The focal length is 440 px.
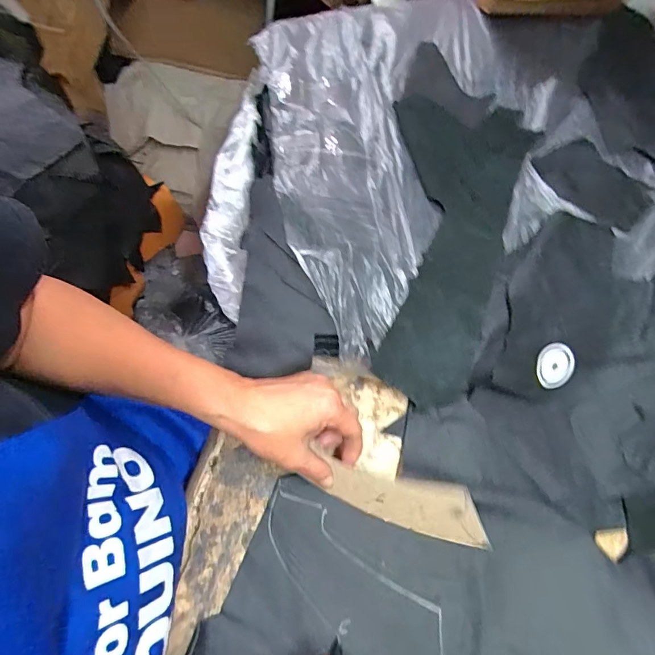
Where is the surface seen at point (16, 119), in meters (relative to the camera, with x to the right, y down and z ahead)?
(-0.459, -0.307, 0.646)

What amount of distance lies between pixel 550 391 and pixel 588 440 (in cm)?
5.5

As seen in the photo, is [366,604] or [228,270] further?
[228,270]

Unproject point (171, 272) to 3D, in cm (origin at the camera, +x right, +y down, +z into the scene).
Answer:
(-42.1, -14.9, 118.5)

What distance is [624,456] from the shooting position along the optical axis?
1.313 feet

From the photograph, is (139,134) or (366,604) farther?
(139,134)

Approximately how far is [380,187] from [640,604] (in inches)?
15.84

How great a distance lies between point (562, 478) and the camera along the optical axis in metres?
0.40

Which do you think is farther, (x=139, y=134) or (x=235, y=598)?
(x=139, y=134)

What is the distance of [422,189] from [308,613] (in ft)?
1.25

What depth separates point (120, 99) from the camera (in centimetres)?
107.0

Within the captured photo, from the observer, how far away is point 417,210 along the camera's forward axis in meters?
0.42

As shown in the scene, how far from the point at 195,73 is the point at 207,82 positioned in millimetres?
36

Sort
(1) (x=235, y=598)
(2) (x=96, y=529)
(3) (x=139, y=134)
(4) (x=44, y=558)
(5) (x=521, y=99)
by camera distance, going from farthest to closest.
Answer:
(3) (x=139, y=134)
(5) (x=521, y=99)
(1) (x=235, y=598)
(2) (x=96, y=529)
(4) (x=44, y=558)

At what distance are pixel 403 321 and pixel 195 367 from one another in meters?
0.18

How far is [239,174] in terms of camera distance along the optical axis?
19.27 inches

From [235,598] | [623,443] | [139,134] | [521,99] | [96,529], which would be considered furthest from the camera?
[139,134]

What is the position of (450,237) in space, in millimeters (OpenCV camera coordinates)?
(115, -85, 410)

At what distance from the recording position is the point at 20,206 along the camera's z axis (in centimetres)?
69.6

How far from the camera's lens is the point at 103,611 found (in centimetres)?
26.3

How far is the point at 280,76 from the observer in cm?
47.0

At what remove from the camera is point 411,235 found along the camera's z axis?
0.41 meters

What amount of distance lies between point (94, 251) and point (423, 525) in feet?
2.38
